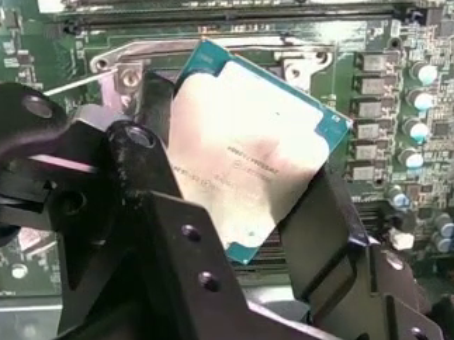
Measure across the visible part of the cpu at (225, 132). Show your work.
True size ≈ 4.5 cm
Opposite edges: (175, 87), (298, 197)
Size in pixels = √((298 - 175)² + (197 - 87)²) = 165 px
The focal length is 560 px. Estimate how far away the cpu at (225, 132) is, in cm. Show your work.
Depth = focal length · true size / size in pixels = 560 · 4.5 / 165 = 15.3 cm
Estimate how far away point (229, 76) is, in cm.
13.5
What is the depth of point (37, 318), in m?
0.277
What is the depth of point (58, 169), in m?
0.103
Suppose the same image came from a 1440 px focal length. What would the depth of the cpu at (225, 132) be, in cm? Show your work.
Depth = focal length · true size / size in pixels = 1440 · 4.5 / 165 = 39.3 cm
